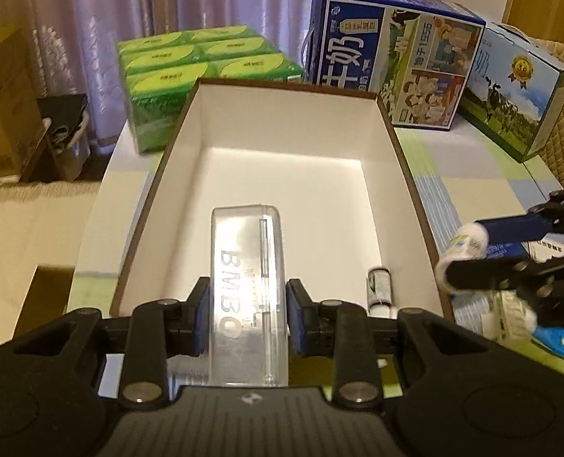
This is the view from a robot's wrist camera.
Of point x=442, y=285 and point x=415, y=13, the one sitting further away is point x=415, y=13.
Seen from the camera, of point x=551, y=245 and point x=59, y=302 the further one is point x=59, y=302.
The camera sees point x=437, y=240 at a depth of 0.463 m.
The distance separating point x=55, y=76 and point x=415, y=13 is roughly 1.578 m.
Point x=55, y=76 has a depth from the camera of 1.365 m.
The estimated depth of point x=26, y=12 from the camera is 1.093 m.
